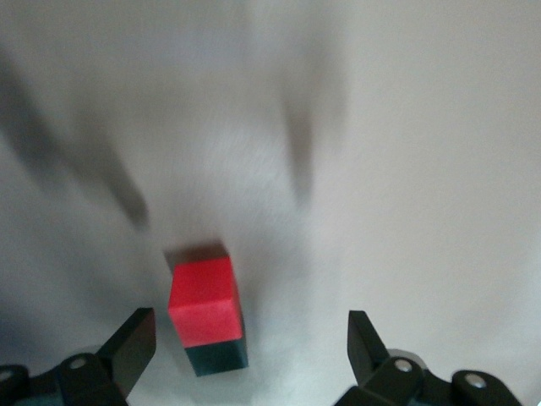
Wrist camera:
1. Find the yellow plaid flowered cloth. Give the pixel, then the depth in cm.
I can't spot any yellow plaid flowered cloth.
